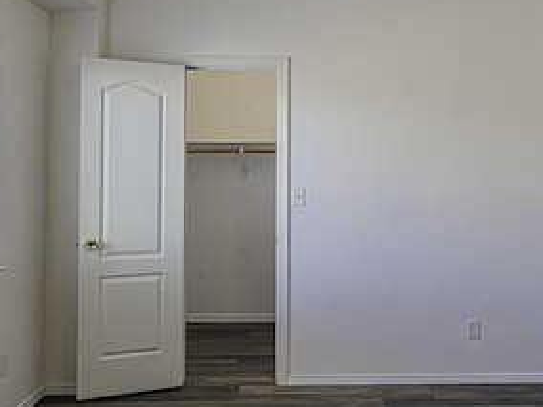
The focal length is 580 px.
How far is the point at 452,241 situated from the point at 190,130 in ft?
8.54

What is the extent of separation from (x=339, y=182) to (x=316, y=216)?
0.26 meters

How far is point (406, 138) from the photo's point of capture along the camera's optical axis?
363 cm

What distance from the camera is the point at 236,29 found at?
145 inches

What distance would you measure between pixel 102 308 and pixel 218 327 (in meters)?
1.76

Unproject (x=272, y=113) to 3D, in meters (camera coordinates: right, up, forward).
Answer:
(0.03, 0.81, 5.22)

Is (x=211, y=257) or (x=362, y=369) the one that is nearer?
(x=362, y=369)

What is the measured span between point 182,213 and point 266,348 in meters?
1.47

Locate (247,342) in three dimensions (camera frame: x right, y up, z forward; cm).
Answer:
(-17, -109, 474)

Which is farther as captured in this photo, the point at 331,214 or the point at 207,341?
the point at 207,341

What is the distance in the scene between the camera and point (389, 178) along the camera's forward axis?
12.0ft

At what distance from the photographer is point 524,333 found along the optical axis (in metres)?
3.64

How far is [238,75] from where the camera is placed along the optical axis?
5.23m

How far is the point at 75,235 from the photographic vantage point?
12.2 feet

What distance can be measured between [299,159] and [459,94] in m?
1.11

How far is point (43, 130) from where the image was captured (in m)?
3.64

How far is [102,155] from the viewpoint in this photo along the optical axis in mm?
3585

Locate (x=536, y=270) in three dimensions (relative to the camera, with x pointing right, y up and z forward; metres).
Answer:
(1.70, -0.43, 3.61)

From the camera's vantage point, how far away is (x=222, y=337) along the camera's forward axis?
4.93 meters

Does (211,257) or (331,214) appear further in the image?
(211,257)

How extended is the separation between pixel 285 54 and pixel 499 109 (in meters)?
1.42
